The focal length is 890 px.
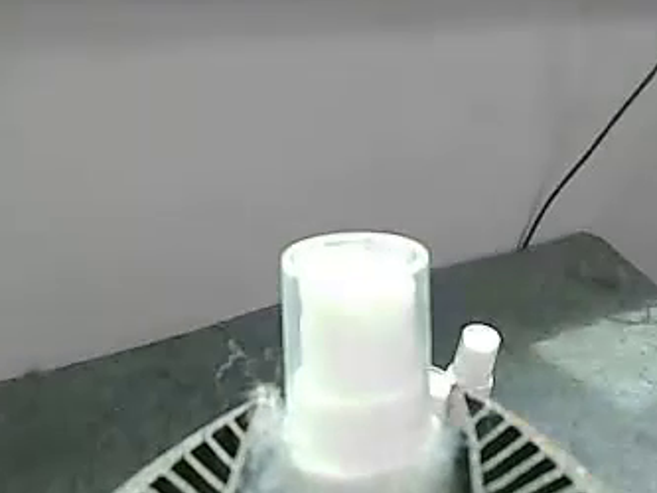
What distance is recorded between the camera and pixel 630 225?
0.83 meters

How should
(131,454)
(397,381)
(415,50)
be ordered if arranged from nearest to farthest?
1. (397,381)
2. (131,454)
3. (415,50)

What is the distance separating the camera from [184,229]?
0.56 meters

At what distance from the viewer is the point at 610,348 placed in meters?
0.66

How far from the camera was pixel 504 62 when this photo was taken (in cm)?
63.9

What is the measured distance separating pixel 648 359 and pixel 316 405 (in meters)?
0.60

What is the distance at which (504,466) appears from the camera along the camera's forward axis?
11.1 cm

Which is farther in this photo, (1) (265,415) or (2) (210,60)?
(2) (210,60)

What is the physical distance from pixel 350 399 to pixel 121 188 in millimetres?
429

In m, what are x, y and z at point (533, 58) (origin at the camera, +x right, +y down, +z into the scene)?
(0.150, -0.137, 0.654)

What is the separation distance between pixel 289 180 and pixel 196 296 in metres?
0.10

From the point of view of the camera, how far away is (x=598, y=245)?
31.50 inches

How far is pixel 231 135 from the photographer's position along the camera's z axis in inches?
21.35

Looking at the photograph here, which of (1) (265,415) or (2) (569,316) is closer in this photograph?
(1) (265,415)

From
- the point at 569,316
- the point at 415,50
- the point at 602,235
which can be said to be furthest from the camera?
the point at 602,235

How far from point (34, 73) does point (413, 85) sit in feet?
0.83

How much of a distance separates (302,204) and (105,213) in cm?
14.0

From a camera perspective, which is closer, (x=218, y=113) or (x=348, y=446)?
(x=348, y=446)

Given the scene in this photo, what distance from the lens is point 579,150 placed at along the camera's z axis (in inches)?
29.41

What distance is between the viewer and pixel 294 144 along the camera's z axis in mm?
574

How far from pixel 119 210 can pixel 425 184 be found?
240 millimetres

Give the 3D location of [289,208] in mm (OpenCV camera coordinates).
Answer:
(-26, -26, 599)

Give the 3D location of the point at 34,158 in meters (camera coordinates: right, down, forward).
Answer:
(-0.156, -0.046, 0.478)
